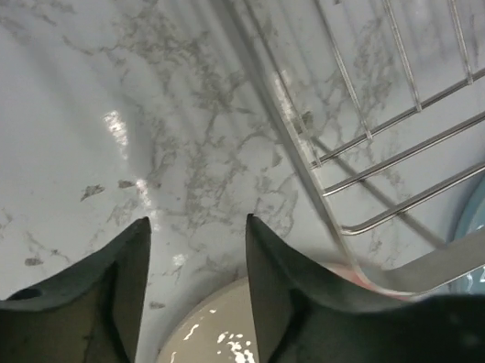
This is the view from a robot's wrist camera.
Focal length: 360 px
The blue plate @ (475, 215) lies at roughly 9 inches from the camera.
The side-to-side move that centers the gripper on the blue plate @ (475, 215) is 7 inches right.
